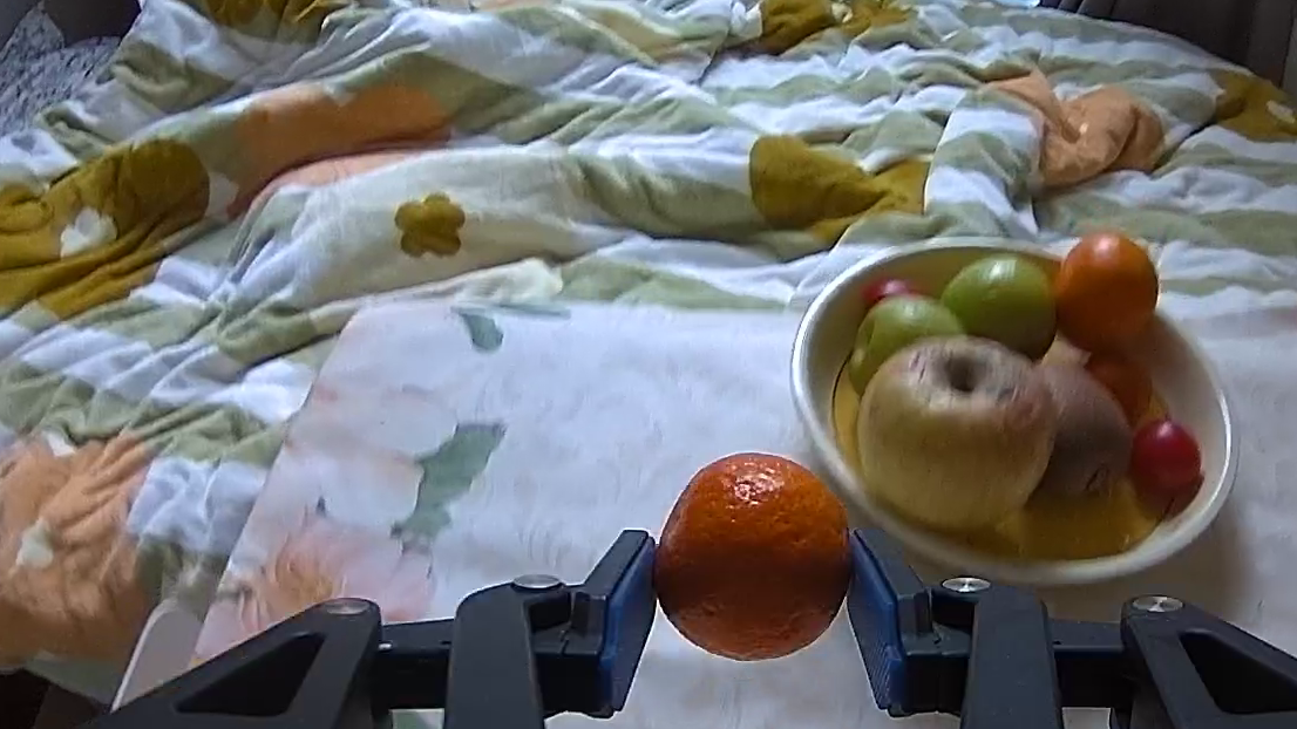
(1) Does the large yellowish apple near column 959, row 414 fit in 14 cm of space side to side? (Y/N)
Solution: Y
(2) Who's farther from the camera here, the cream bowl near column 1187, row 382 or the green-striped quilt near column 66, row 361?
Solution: green-striped quilt
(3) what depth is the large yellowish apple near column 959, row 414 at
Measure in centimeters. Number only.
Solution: 28.2
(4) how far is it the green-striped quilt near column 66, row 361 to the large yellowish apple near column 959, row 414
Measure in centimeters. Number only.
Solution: 78.2
